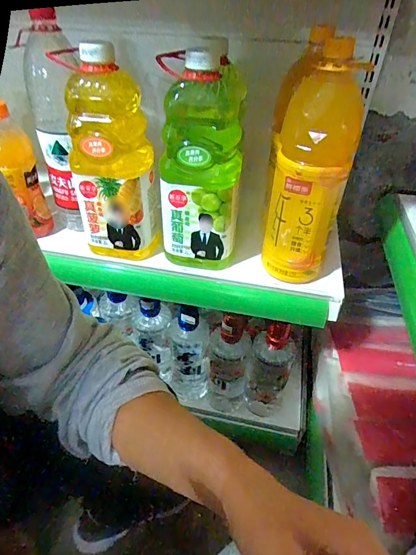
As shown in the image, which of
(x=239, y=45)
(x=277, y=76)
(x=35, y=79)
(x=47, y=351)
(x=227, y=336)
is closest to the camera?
(x=47, y=351)

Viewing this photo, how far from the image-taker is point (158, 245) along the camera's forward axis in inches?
23.16

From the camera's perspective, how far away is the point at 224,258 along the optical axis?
543 mm

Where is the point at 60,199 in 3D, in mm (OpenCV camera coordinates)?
(-239, -126, 584)

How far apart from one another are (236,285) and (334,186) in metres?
0.19

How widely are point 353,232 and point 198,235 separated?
13.57 inches

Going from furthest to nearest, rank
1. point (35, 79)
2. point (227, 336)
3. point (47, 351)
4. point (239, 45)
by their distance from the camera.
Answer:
point (227, 336) → point (35, 79) → point (239, 45) → point (47, 351)

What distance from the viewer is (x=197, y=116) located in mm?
425

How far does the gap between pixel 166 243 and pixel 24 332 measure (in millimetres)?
290

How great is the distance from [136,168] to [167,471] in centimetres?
35.8

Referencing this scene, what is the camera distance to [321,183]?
436mm

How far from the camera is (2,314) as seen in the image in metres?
0.26

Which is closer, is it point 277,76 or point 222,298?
point 277,76

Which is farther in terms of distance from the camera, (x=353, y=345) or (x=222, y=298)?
(x=353, y=345)

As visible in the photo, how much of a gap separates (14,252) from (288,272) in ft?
1.22

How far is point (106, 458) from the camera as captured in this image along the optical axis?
1.032 feet

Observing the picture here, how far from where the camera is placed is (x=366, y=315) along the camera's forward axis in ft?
2.36

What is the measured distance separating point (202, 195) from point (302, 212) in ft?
0.43

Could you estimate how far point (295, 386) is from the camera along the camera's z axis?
2.486ft

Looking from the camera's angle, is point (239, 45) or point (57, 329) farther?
point (239, 45)

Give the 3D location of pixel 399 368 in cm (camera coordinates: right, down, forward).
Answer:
(33.0, 15.7, 62.9)

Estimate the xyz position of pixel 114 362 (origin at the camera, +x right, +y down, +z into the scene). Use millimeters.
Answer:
(-84, 76, 325)

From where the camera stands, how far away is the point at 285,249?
1.672 ft
